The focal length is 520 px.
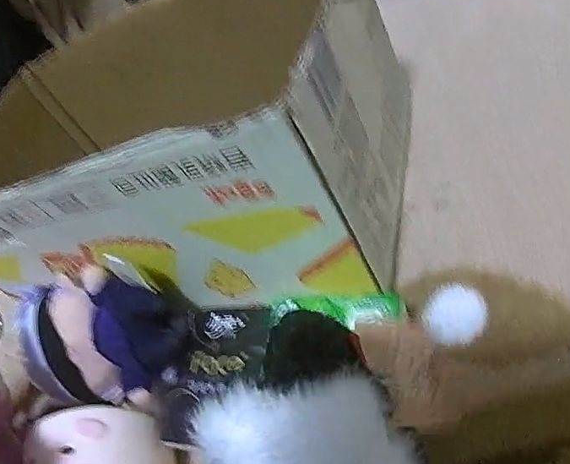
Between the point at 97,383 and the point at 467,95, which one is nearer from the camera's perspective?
the point at 97,383

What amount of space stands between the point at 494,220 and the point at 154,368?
0.173 meters

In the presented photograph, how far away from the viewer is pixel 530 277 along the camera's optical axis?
205 mm

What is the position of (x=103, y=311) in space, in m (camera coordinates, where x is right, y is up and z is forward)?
(-0.086, -0.035, 0.234)

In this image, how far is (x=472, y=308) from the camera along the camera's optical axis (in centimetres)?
20.8

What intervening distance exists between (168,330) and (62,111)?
22.1 centimetres

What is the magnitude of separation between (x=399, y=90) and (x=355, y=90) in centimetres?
8.2

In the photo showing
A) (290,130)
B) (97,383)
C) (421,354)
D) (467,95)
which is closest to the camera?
(290,130)

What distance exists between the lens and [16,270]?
0.271 metres

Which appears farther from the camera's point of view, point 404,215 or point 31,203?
point 404,215

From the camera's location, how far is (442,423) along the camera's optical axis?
185mm

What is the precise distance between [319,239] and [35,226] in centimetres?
13.3

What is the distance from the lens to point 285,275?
217mm

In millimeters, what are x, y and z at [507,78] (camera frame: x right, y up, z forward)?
(131, 97, 286)

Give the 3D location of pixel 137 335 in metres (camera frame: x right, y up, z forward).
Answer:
(-0.067, -0.045, 0.225)

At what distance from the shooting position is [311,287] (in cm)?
22.1

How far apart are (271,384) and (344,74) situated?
0.430ft

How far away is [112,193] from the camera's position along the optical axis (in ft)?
0.625

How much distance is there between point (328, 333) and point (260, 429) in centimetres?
2.7

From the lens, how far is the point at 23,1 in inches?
36.63

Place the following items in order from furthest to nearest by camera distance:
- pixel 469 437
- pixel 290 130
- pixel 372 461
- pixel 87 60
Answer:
pixel 87 60
pixel 469 437
pixel 290 130
pixel 372 461

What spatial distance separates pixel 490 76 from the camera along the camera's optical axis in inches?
11.52

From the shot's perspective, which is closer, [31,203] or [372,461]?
[372,461]
